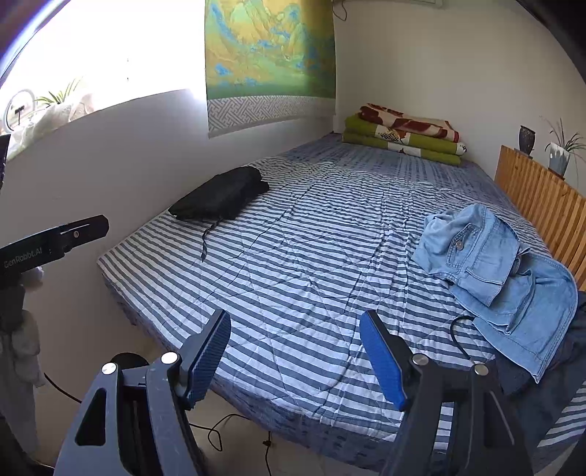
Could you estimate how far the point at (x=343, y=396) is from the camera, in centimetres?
Estimated at 23.2 cm.
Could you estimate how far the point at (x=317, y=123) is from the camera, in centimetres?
Estimated at 157.9 cm.
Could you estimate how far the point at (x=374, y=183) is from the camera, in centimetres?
Estimated at 77.0 cm.
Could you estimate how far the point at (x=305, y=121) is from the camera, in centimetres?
Estimated at 139.8 cm.
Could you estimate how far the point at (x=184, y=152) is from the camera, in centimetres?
Estimated at 71.5 cm.
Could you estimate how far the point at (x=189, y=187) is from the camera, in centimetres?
Estimated at 79.6 cm.
